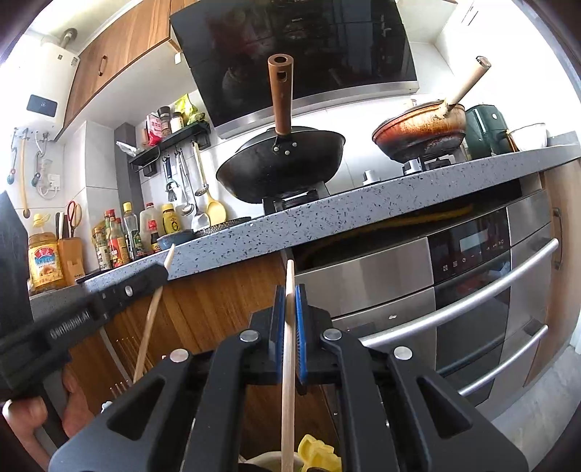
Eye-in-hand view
Relative to the camera, the point at (152, 89) sits at a depth of 0.700 m.
The distance separating the point at (121, 325) and the point at (250, 192) is roughly 0.427 m.
The point at (155, 279) lies at roughly 0.141 m from the camera.
A straight line from the point at (370, 252) to the point at (152, 89) would be 1.077 m long.
The distance from the camera to the point at (222, 295) is 0.310 m.
Looking at the point at (109, 305) and the point at (250, 192), what sits nearer the lens is the point at (109, 305).
Out of the point at (370, 252) and the point at (121, 325), closest to the camera is the point at (370, 252).
